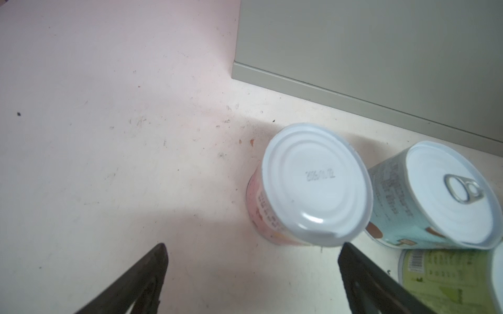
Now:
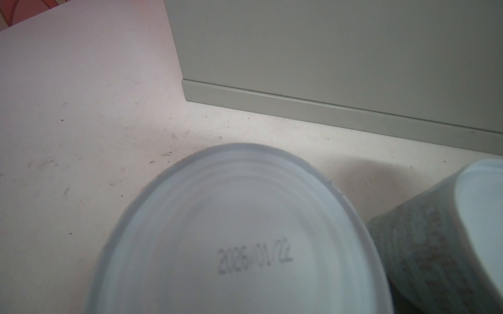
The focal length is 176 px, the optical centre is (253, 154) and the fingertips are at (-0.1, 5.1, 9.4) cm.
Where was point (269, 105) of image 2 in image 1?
[297, 89]
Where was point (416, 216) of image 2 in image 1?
[387, 167]
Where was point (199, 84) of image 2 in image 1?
[246, 68]
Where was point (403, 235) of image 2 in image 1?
[378, 177]
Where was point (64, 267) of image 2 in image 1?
[182, 188]
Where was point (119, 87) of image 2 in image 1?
[175, 60]
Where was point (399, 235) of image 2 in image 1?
[376, 178]
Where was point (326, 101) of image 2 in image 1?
[338, 91]
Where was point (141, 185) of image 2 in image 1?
[214, 142]
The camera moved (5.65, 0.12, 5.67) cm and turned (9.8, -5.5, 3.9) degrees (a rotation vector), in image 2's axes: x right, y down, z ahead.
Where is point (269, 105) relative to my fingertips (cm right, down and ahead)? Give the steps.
In image 1: (297, 89)
Lens distortion: small
With the camera's turn undone = (297, 89) rotated by (-9.8, 5.5, -3.9) degrees = (309, 117)
Parallax in x = 309 - 269 = 40 px
Pixels from centre = 309 - 253 = 56 px
Depth = (focal length × move right - pixels from centre × move ahead) / parallax = (176 × 5.65 - 56 × 5.67) / 40 = (994.4 - 317.52) / 40 = 676.88 / 40 = 16.9 cm
Right of the camera ≈ 1.6 cm
Down from the camera ≈ -4.4 cm
Offset = (right, down, depth) - fingertips = (1.6, -4.4, 16.9) - (-0.1, 5.1, 9.4) = (1.7, -9.5, 7.5) cm
Is that point where the fingertips would close? no
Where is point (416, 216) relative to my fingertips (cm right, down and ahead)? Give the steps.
In image 1: (387, 167)
Lens distortion: small, but non-square pixels can throw off triangulation
Depth by eye ≈ 7.5 cm
Right of the camera ≈ 7.0 cm
Down from the camera ≈ 2.5 cm
Offset = (right, down, depth) - fingertips = (7.0, 2.5, 7.5) - (-0.1, 5.1, 9.4) = (7.1, -2.6, -1.9) cm
Is that point where the fingertips would close? no
